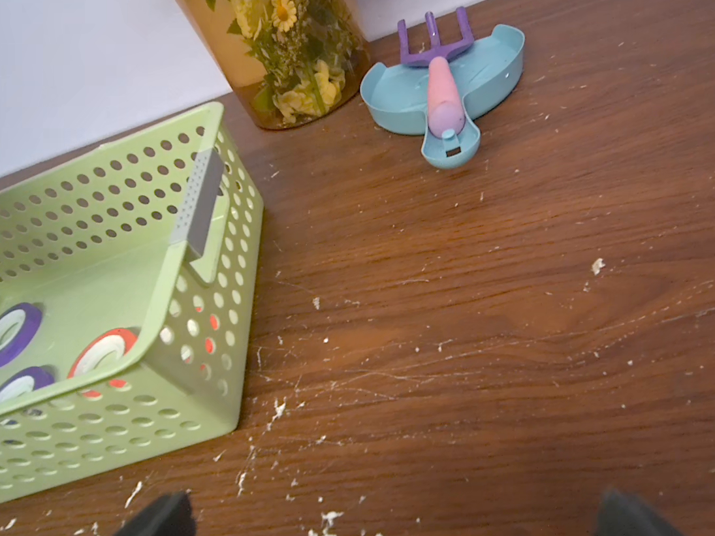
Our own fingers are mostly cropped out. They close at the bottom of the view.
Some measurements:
- Need to know: does aligning with the purple roll near (x=14, y=327) require a leftward move of the jaws?
(A) No
(B) Yes
- (B) Yes
- tcp to the purple roll near (x=14, y=327) along the approach axis, how far
(A) 25.5 cm
(B) 17.5 cm
- (A) 25.5 cm
